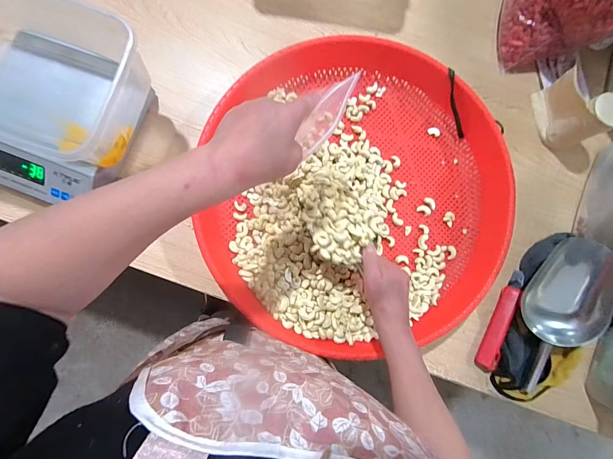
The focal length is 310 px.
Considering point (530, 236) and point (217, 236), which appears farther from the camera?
point (530, 236)

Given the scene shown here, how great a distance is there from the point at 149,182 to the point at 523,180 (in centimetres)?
62.8

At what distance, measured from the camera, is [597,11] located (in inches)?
18.40

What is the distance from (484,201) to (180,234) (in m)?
0.517

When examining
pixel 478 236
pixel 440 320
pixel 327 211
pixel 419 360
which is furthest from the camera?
pixel 478 236

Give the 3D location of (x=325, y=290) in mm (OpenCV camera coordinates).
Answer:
(31, 100, 497)

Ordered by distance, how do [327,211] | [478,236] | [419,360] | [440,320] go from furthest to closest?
1. [478,236]
2. [440,320]
3. [327,211]
4. [419,360]

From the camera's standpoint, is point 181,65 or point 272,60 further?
point 181,65

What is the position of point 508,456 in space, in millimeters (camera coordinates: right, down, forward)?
(796, 894, 1207)

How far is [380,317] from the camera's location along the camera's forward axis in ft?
1.308

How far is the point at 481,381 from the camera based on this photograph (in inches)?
20.94

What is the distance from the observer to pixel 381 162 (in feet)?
1.759

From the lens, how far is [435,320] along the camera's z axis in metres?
0.483

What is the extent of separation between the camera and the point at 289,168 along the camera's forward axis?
0.935ft

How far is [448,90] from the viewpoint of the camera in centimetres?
51.7

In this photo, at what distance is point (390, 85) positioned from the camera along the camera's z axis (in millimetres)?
552

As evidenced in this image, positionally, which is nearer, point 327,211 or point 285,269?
point 327,211

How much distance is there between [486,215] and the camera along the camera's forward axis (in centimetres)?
51.6

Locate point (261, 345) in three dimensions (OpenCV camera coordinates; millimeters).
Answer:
(-60, 155, 407)

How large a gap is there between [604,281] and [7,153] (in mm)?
906

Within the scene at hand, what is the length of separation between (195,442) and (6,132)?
527 millimetres

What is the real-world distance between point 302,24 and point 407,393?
24.50 inches

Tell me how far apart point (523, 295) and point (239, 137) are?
1.708ft
